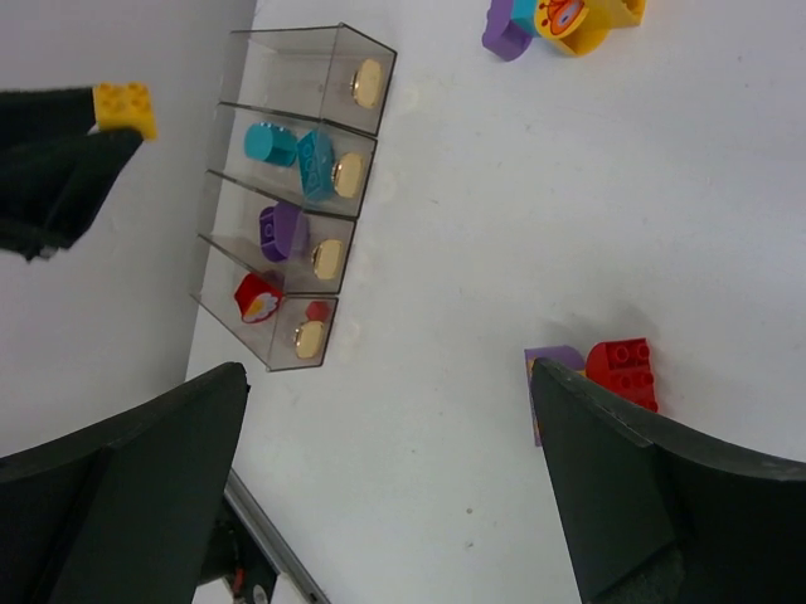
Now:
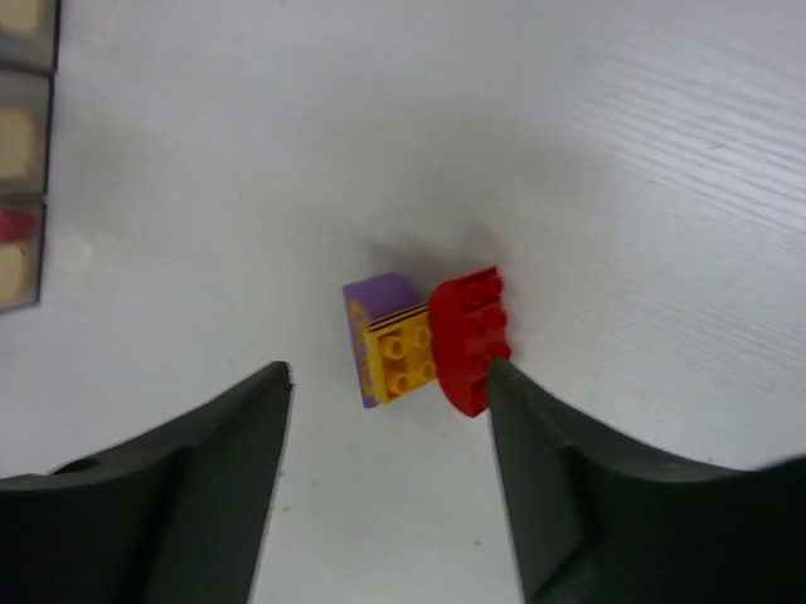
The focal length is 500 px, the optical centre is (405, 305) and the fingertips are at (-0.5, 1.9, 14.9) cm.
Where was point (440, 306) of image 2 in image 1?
[593, 363]
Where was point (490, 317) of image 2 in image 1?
[637, 376]
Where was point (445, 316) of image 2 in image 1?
[596, 371]
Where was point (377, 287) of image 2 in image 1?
[550, 353]
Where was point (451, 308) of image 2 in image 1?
[601, 365]
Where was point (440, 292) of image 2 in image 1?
[593, 352]
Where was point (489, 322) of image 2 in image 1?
[635, 380]
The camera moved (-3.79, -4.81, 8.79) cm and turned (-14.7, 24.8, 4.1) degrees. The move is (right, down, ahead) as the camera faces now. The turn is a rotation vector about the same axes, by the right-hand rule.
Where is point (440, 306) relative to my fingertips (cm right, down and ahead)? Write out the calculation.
Same point in image 1: (593, 363)
Lens distortion: small
With the camera's turn undone = (593, 363) rotated by (14.7, -24.8, -4.1) degrees = (367, 227)
Disparity in y = 227 - 306 = -79 px
Pixels from centre = 227 - 305 = -78 px
Depth = (focal length * move down - pixels from centre * move ahead) / disparity = (500 * (-4.81) - (-78) * 8.79) / (-79) = (-2405 - (-685.62)) / (-79) = -1719.38 / (-79) = 21.8 cm
Right of the camera = (x - centre x) * depth / focal length = (440 - 405) * 21.8 / 500 = 1.5 cm
Down from the camera = (y - centre y) * depth / focal length = (306 - 305) * 21.8 / 500 = 0.0 cm
Offset = (right, down, depth) - fingertips = (1.5, 0.0, 21.8) - (-0.5, 1.9, 14.9) = (2.0, -1.9, 6.9) cm
Is that point where the fingertips would close? no
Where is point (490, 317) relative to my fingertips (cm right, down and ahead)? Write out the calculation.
Same point in image 1: (637, 376)
Lens distortion: small
With the camera's turn undone = (637, 376) rotated by (14.7, -24.8, -4.1) degrees = (404, 237)
Disparity in x = 404 - 490 = -86 px
Pixels from centre = 404 - 405 = -1 px
Depth = (focal length * move right - pixels from centre * move ahead) / disparity = (500 * (-3.79) - (-1) * 8.79) / (-86) = (-1895 - (-8.79)) / (-86) = -1886.21 / (-86) = 21.9 cm
Right of the camera = (x - centre x) * depth / focal length = (490 - 405) * 21.9 / 500 = 3.7 cm
Down from the camera = (y - centre y) * depth / focal length = (317 - 305) * 21.9 / 500 = 0.5 cm
Offset = (right, down, depth) - fingertips = (3.7, 0.5, 21.9) - (-0.5, 1.9, 14.9) = (4.2, -1.4, 7.0) cm
Is that point where the fingertips would close? no
